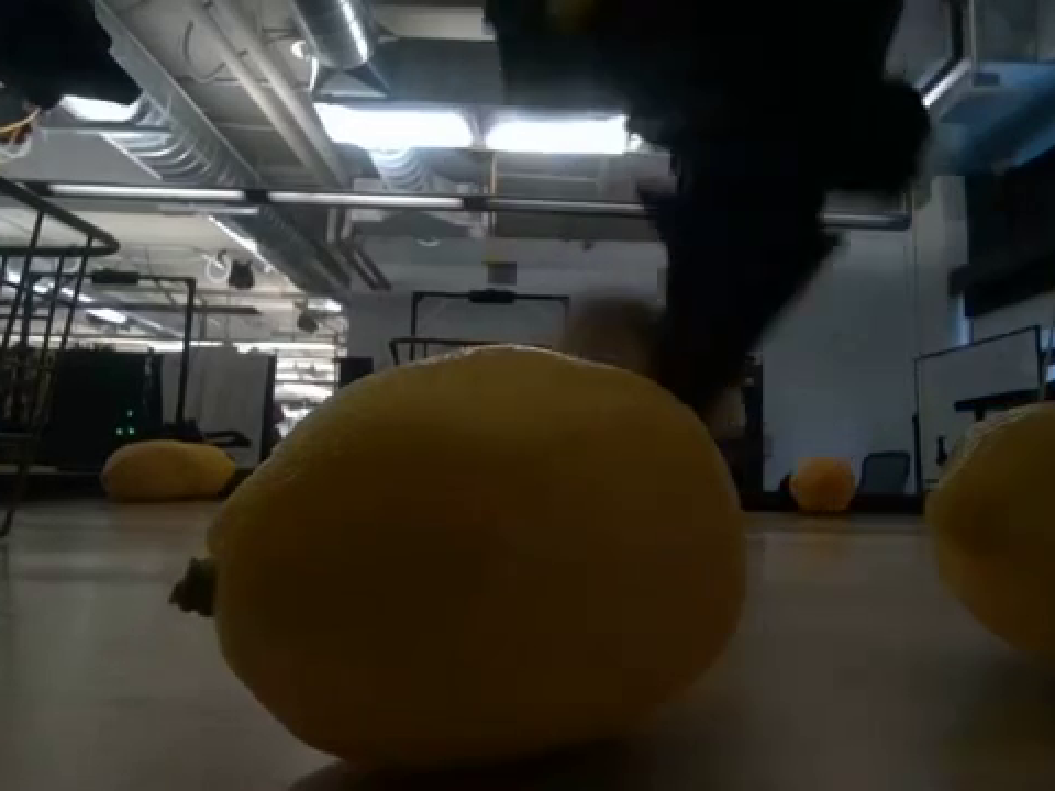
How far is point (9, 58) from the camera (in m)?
0.329
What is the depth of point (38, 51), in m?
0.329
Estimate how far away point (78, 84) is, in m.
0.325
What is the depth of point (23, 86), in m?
0.356
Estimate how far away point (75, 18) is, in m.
0.280
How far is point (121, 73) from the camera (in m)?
0.327
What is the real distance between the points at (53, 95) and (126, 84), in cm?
9.9
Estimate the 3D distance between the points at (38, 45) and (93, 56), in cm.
2.7
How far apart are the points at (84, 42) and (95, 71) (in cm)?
1.6
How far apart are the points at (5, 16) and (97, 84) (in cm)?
4.9
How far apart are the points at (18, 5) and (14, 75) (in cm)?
8.1
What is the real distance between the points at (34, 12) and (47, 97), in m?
0.133
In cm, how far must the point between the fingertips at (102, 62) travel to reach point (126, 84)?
2.2
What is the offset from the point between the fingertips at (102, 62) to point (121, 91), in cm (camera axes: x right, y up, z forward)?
-0.4, -0.3, 2.1
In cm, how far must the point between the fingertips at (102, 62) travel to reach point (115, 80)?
2.3
